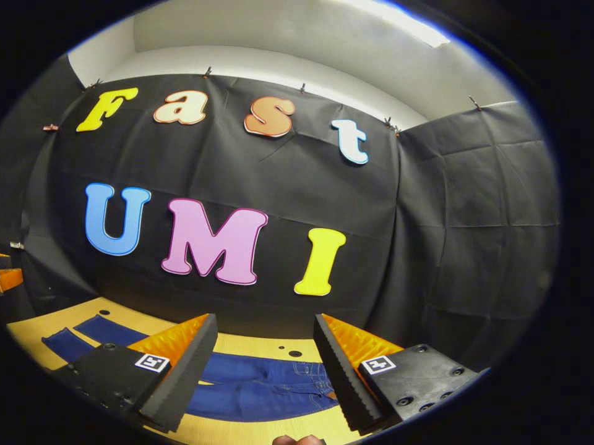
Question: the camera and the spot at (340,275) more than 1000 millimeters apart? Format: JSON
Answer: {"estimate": false}

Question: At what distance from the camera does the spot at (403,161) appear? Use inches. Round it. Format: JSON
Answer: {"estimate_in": 33}

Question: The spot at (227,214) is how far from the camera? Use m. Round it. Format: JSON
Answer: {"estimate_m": 0.63}

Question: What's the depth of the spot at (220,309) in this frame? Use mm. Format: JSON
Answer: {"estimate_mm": 635}

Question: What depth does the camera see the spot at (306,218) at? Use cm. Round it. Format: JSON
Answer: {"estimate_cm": 70}

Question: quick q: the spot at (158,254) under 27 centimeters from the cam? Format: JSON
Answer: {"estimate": false}

